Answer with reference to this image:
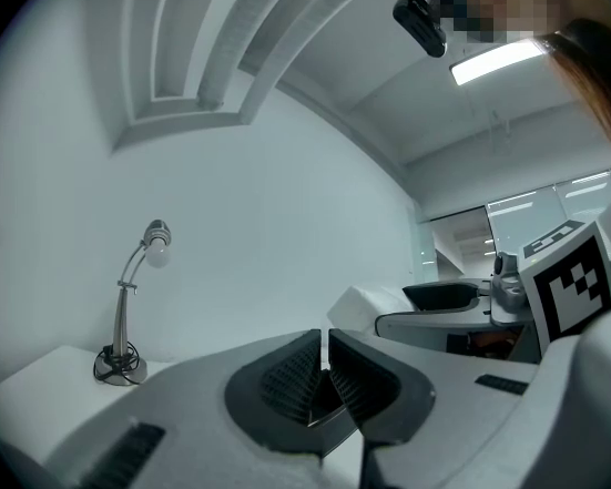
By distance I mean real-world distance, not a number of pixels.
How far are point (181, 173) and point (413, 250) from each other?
85.02 inches

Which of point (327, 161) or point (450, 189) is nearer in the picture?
point (327, 161)

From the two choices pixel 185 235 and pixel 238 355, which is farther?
pixel 185 235

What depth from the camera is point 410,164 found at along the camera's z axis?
2.624 meters

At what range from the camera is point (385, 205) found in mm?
1511

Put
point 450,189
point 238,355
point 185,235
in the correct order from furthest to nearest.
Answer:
1. point 450,189
2. point 185,235
3. point 238,355

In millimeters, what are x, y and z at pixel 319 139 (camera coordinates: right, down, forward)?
(94, -790, 1134)

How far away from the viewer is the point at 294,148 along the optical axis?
963mm

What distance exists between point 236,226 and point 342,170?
0.919 metres

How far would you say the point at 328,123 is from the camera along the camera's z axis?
1265mm

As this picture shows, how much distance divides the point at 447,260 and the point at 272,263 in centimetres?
497.8

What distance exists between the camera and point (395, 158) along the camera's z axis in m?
2.435

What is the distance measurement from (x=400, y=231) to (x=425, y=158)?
2.027 meters

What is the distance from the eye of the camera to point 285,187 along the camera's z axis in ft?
2.827

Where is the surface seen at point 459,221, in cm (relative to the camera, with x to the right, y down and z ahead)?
(450.7, -72.8, 373.2)

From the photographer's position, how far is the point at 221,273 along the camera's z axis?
60.5cm

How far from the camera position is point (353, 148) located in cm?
140.4

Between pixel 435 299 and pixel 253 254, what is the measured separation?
653 millimetres

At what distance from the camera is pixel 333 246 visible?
0.974 metres

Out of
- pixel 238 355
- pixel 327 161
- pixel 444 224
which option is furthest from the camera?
pixel 444 224

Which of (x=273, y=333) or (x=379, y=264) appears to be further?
(x=379, y=264)

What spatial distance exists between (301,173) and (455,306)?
0.969 m

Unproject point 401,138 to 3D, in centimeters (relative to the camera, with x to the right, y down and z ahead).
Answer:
(154.6, -178.4, 222.2)
